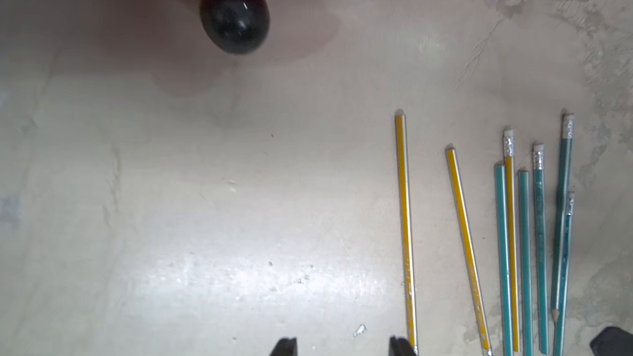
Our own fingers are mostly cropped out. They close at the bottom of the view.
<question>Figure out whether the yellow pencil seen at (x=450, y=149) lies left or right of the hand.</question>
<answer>right</answer>
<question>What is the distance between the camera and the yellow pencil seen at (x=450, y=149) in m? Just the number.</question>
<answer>0.219</answer>
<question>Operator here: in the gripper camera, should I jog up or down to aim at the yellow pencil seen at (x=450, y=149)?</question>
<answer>up</answer>
